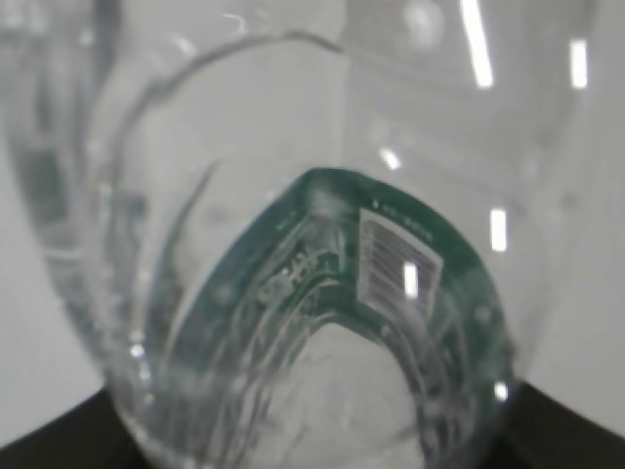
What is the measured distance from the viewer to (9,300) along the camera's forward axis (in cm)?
36.7

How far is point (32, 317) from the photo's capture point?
38.1 cm

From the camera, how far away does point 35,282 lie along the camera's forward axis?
37.8 cm
